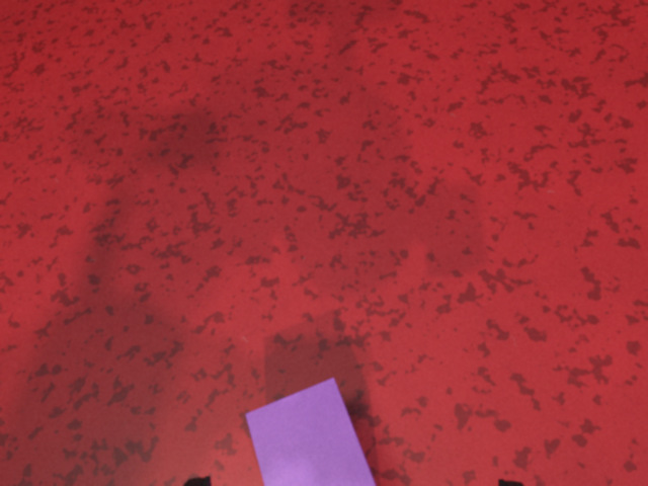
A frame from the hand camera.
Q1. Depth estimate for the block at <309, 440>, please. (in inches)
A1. About 7.5 inches

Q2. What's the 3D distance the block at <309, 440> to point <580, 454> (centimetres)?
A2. About 10.8 centimetres

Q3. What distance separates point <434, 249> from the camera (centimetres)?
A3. About 26.3 centimetres

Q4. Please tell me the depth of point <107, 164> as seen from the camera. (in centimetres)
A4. About 33.5 centimetres

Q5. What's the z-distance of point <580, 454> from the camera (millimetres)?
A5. About 203 millimetres

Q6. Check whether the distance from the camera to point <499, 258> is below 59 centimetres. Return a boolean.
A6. True

